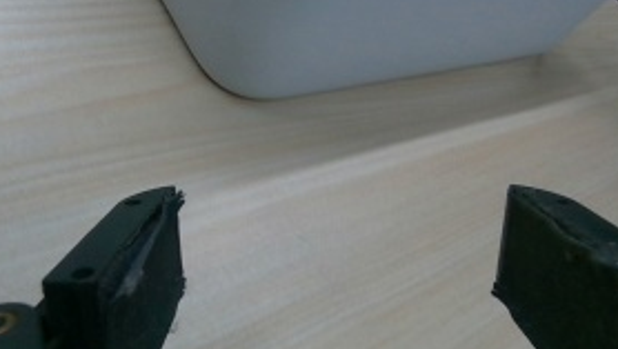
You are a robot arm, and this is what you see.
[request] Which one's further back, the surface at (90, 205) or the surface at (172, 245)?
[1] the surface at (90, 205)
[2] the surface at (172, 245)
[reply] 1
[request] Is the surface at (476, 96) nearer than 20 centimetres to the camera or not?
[1] No
[2] Yes
[reply] 1
[request] The surface at (207, 312) is how far from the camera?
[1] 9.8 centimetres
[2] 15.7 centimetres
[3] 25.4 centimetres
[reply] 2
